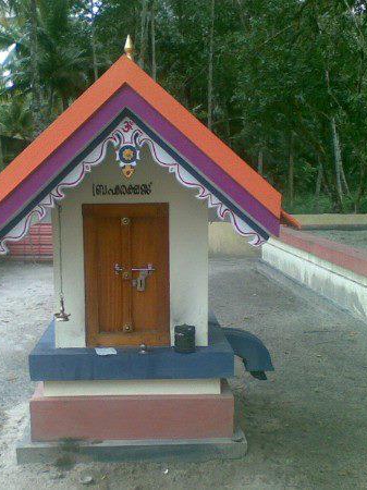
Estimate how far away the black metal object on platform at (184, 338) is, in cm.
454.3
